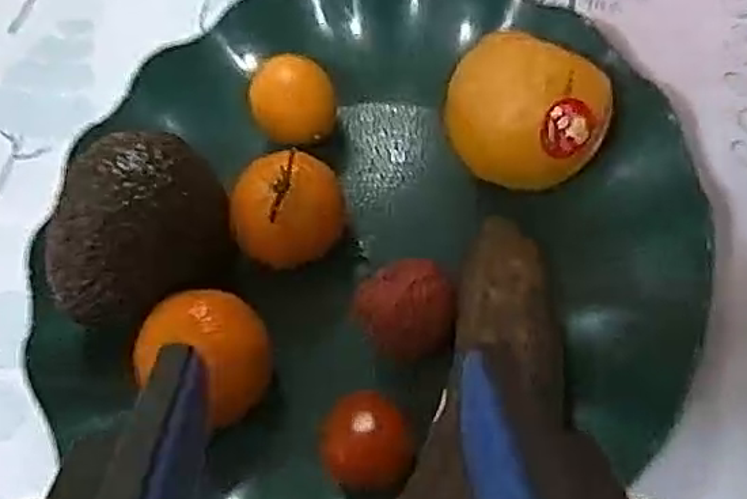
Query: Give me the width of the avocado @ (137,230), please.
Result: Best guess: 6.9 centimeters.
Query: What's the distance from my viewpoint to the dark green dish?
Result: The depth is 26.4 centimeters.
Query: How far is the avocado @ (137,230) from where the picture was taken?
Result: Its depth is about 26.9 centimeters.
